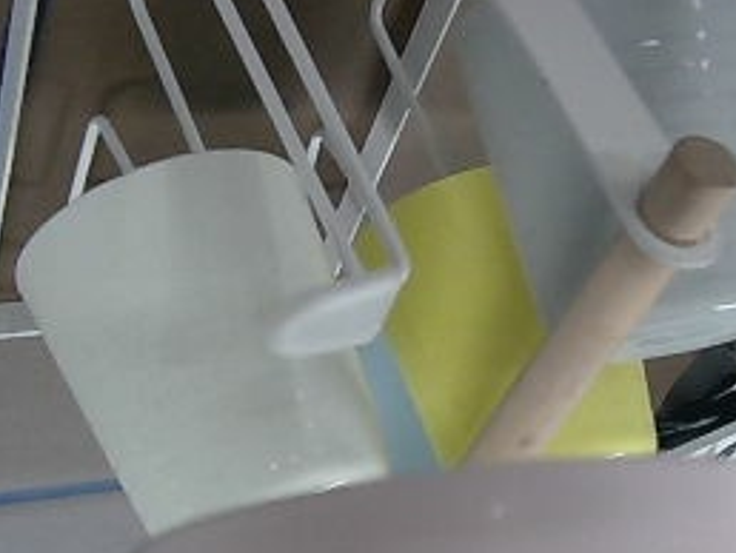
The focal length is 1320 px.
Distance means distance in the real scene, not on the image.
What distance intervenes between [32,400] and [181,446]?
25.2 cm

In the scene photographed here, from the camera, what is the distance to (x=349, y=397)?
26.3 centimetres

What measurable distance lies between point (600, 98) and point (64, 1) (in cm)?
18.6

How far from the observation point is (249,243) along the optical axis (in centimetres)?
25.7

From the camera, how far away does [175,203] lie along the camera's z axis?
0.256m

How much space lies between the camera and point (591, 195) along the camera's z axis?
0.214 meters

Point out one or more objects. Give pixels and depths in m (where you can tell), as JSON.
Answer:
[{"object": "grey cup", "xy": [708, 78], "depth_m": 0.265}, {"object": "yellow cup", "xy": [472, 340]}, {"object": "white cup", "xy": [203, 340], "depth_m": 0.253}]

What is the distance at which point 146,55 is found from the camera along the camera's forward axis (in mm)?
368

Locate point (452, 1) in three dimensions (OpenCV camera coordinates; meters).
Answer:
(0.024, -0.078, 0.384)

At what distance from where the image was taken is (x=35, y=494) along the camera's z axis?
552 millimetres

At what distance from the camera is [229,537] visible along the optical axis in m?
0.115

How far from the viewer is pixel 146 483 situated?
0.266 m

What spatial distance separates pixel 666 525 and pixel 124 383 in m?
0.165

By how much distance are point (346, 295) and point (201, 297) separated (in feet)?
0.091

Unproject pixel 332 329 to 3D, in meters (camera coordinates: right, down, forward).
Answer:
(-0.007, 0.010, 0.257)
